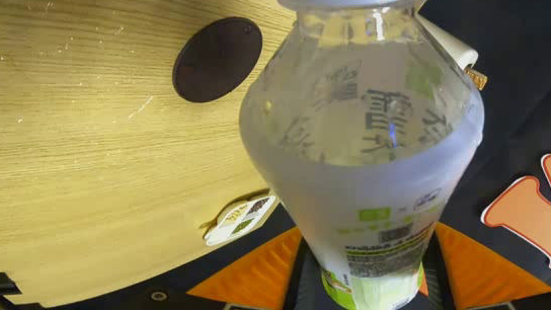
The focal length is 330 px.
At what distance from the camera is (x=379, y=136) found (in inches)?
2.49

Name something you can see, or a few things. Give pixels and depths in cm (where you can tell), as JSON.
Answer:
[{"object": "bottle", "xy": [364, 136], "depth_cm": 6.4}, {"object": "wooden table", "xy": [19, 115]}, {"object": "dark round coaster", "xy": [217, 60], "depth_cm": 27.8}]

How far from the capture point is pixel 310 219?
0.09 m

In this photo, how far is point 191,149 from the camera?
0.36m

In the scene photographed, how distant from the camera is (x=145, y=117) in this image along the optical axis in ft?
0.92

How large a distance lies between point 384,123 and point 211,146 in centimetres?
33.7

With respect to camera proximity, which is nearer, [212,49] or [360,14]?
[360,14]

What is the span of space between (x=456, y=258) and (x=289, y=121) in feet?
0.29

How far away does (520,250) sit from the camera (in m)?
0.53

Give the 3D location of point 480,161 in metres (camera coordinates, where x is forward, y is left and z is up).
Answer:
(0.555, -0.388, -0.030)

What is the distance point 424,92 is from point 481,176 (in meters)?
0.62

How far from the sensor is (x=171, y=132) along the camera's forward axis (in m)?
0.32

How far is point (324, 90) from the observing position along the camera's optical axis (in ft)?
0.22

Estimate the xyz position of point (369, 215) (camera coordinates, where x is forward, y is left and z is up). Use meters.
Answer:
(0.075, -0.021, -0.017)

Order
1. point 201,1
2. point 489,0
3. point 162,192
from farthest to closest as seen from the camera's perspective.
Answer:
point 489,0, point 162,192, point 201,1

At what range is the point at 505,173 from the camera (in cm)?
53.0

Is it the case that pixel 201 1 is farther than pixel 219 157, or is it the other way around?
pixel 219 157

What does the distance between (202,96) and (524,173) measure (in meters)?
0.58
